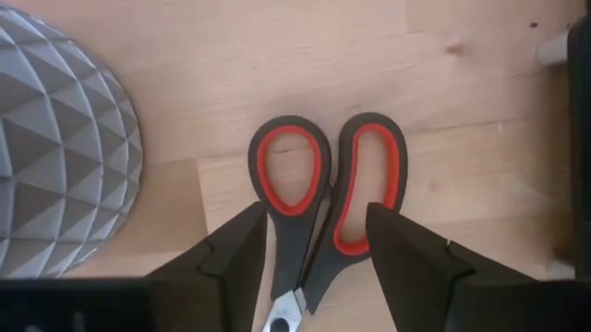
- In this image, how far are the gripper's fingertips from the red-and-black-handled scissors located at (324, 184) in cm?
- 3.8 cm.
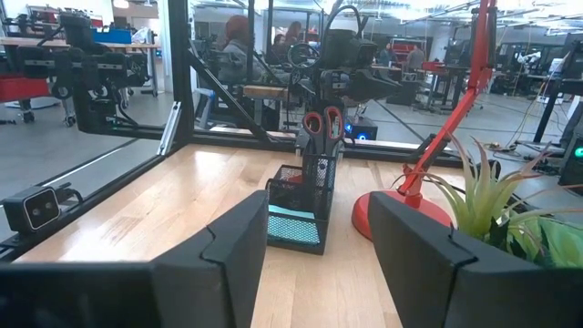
- In this image, how far are the gripper's fingertips from the organizer located at (306, 205) in cm?
- 37.0 cm.
